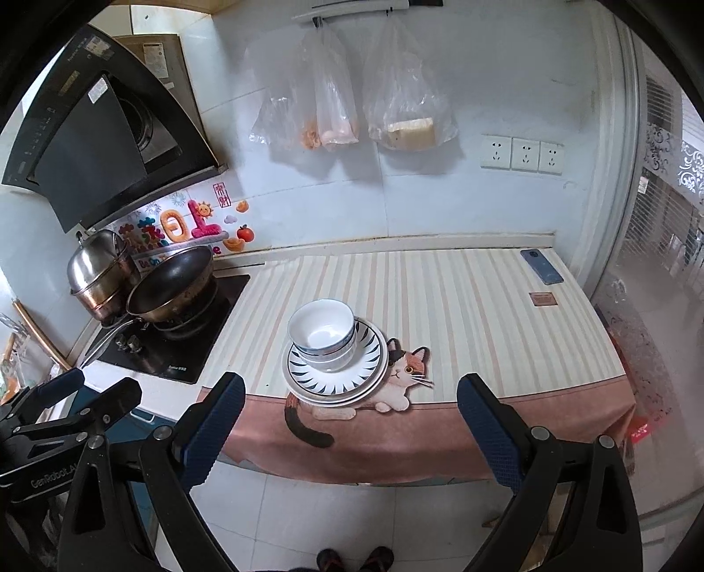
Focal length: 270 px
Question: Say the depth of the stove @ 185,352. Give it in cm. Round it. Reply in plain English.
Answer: Roughly 62 centimeters from the viewpoint.

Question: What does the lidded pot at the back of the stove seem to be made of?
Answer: It seems to be made of shiny metal, probably stainless steel.

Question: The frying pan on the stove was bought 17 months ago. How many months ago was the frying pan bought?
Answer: The frying pan was bought 17 months ago.

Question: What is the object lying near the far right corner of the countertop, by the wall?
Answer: It is a mobile phone with a dark blue back.

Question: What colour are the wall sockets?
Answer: The wall sockets are white.

